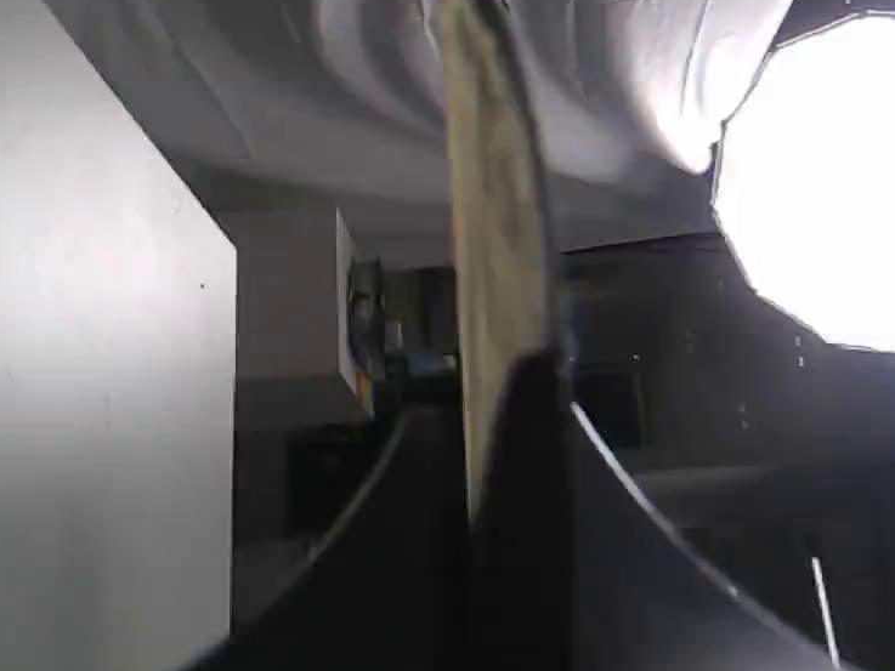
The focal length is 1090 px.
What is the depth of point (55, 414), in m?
0.536
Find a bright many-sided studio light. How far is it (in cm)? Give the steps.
Location: (867, 168)
Endpoints: (866, 15), (866, 347)
Size in pixels = 347 - 15 = 332 px
Physical size ≈ 84.0 cm
Depth = focal length · physical size / size in pixels = 1090 · 84.0 / 332 = 275.8 cm
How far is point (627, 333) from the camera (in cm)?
675.5
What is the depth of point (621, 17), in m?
2.203
